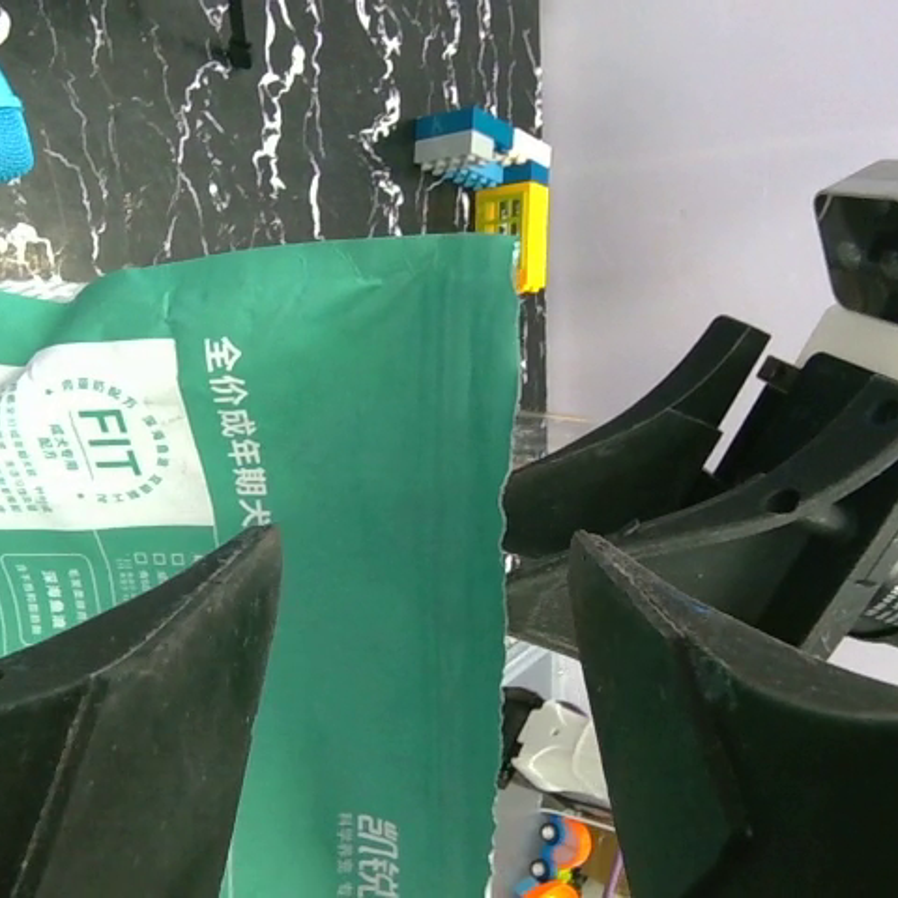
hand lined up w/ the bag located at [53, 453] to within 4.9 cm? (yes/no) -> No.
